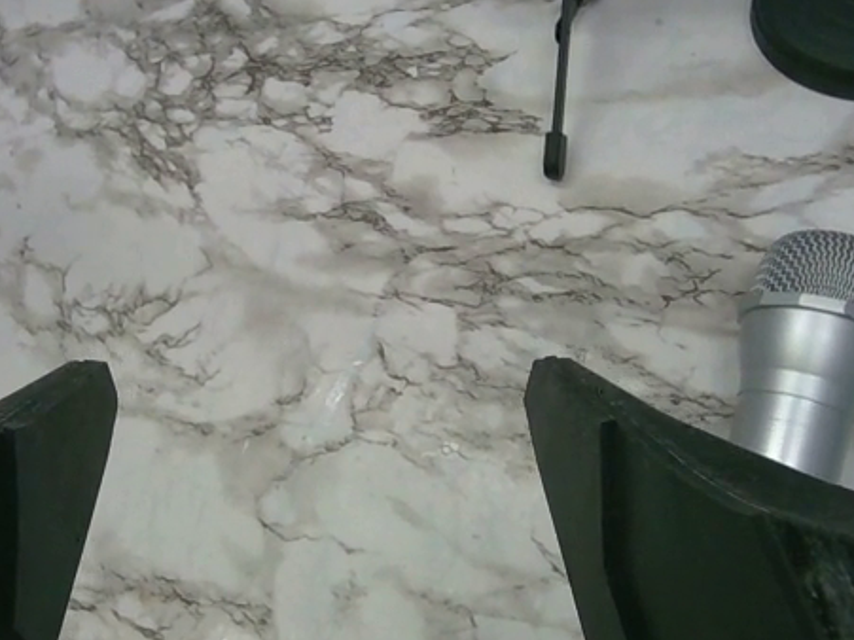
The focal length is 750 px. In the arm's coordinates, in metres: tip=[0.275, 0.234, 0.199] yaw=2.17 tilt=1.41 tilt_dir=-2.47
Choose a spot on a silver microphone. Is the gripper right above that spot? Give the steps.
Silver microphone: pixel (818, 332)
Where the gripper would land: (512, 539)
Offset right in the picture ≈ 0.117 m
Offset up in the picture ≈ 0.049 m
Picture right, in the arm's axes = (cos(yaw), sin(yaw)) = (cos(2.17), sin(2.17)) = (-0.564, 0.826)
Picture up, in the arm's axes = (-sin(yaw), cos(yaw)) = (-0.826, -0.564)
Move = offset right * picture right + offset up * picture up = 0.117 * (-0.564, 0.826) + 0.049 * (-0.826, -0.564) = (-0.106, 0.069) m
Goal = tip + move = (0.275, 0.234) + (-0.106, 0.069) = (0.169, 0.303) m
Distance to move = sqrt((-0.106)^2 + 0.069^2) = 0.126 m
Lined up (within 0.02 m)? 0.126 >= 0.02, so no
